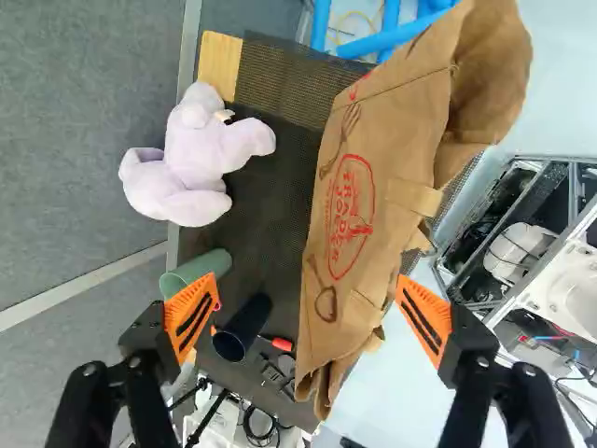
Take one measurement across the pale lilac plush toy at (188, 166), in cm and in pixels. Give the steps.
True span ≈ 25.3 cm
Endpoints: (149, 217), (231, 111)
Span in the image = sqrt((231 - 149)^2 + (217 - 111)^2) = 134 px
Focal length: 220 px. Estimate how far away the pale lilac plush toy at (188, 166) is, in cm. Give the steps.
Depth = focal length * true span / span in the image = 220 * 25.3 / 134 = 41.5 cm
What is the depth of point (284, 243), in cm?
56.1
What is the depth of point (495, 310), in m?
0.543
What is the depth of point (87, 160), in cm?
38.6
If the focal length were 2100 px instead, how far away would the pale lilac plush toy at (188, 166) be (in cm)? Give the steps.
Depth = focal length * true span / span in the image = 2100 * 25.3 / 134 = 396.5 cm
